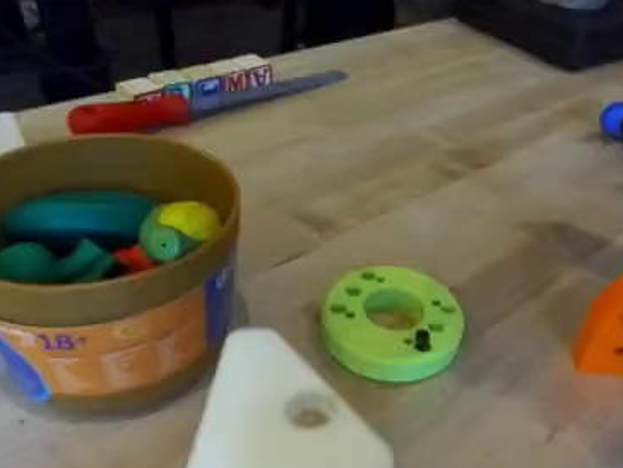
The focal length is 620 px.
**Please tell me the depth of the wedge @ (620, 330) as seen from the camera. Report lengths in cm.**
34.5cm

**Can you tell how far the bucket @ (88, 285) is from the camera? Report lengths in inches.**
10.6in

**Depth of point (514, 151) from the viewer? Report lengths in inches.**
23.5in

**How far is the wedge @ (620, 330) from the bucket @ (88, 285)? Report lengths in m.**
0.284m

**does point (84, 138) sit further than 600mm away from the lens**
No

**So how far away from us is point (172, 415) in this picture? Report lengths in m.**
0.338m

